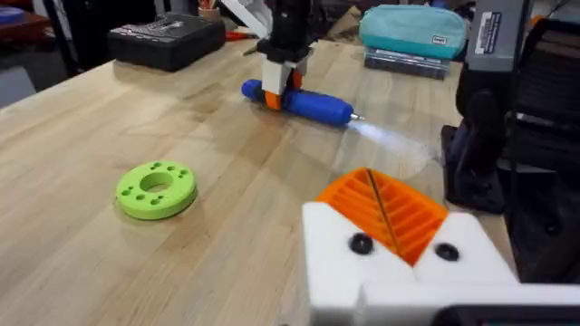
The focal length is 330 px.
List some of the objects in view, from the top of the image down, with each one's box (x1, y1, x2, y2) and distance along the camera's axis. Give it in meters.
- teal pencil case: [359, 5, 467, 60], 0.737 m
- black plastic case: [108, 13, 226, 72], 0.680 m
- clear plastic case: [364, 48, 450, 80], 0.762 m
- green round disc: [116, 161, 197, 220], 0.406 m

